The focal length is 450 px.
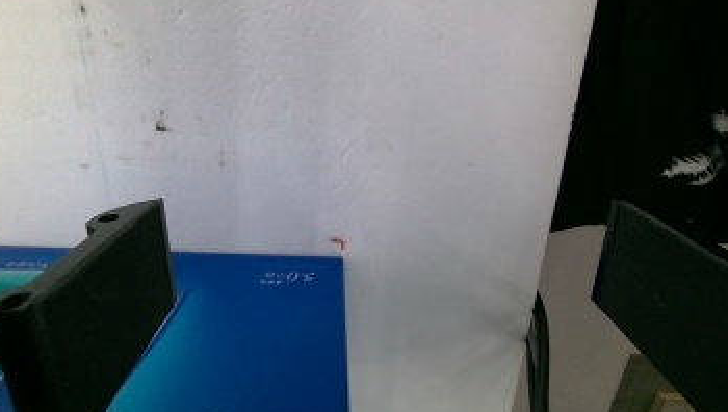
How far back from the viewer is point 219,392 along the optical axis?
7.53 inches

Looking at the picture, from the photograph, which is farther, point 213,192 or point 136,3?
point 213,192

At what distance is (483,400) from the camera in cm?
36.7

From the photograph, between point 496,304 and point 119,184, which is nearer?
point 119,184

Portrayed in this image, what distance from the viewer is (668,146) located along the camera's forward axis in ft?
1.18

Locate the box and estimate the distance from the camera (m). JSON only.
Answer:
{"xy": [246, 363], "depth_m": 0.208}

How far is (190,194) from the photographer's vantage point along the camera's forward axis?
0.29 metres

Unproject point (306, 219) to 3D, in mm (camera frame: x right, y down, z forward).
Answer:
(-39, 9, 300)

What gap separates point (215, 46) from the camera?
25.8cm

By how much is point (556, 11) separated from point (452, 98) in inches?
2.95

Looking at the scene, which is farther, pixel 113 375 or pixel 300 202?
pixel 300 202

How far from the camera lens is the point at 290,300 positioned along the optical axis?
0.844 ft

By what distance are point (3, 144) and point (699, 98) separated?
479mm

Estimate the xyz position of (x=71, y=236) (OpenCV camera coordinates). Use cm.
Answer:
(-19.7, 2.0, 29.3)

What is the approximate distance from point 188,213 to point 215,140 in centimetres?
5.4

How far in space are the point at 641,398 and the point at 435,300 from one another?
46.90 inches

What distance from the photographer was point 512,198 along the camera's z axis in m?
0.30

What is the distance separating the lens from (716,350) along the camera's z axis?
7.4cm
